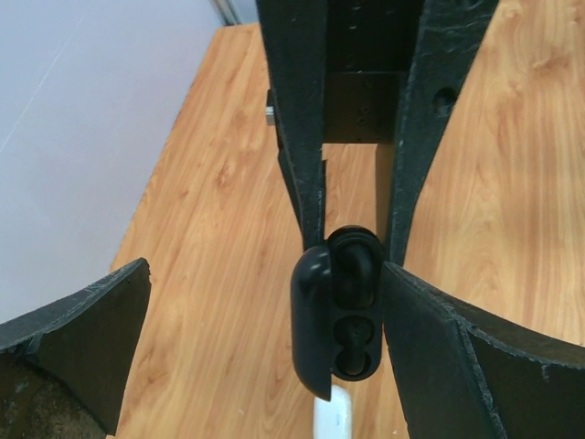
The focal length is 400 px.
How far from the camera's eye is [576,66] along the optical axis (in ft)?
1.757

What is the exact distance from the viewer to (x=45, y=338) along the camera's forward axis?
0.075 metres

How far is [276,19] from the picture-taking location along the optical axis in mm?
123

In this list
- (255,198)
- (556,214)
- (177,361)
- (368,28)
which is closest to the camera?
(368,28)

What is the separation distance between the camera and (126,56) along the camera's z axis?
61.6 cm

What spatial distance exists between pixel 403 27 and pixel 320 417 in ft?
1.278

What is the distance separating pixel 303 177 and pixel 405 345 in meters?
0.068

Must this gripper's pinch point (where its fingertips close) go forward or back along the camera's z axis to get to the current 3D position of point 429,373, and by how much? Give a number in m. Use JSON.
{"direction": "back", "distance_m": 0.043}

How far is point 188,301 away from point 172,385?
11.3 centimetres

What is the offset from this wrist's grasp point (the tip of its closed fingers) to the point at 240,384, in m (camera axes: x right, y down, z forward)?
(-0.053, 0.184, 0.330)

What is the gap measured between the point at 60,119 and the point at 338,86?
50.2 centimetres

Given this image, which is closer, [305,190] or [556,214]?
[305,190]

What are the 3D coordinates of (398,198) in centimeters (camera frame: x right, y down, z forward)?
(3.9, -0.8, 15.0)

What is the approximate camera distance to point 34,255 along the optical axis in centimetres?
50.6

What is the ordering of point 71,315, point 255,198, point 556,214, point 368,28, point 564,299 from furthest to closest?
point 255,198 > point 556,214 > point 564,299 > point 368,28 > point 71,315

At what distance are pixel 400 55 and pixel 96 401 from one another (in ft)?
0.497

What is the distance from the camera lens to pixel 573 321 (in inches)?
16.12

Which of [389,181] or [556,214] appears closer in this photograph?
[389,181]

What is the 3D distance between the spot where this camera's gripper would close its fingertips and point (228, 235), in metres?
0.444

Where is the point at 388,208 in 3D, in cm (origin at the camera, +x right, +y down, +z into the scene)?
(3.6, -0.4, 15.2)

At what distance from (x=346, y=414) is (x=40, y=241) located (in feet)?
1.467

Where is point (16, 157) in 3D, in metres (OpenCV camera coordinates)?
(-0.349, -0.078, 0.476)

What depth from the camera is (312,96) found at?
0.138 metres

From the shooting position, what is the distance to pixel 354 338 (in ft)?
0.523

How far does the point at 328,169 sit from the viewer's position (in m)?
0.581

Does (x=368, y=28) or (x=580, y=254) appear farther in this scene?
(x=580, y=254)

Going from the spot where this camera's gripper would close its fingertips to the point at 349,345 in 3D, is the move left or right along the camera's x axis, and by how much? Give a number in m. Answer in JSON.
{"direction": "right", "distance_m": 0.034}
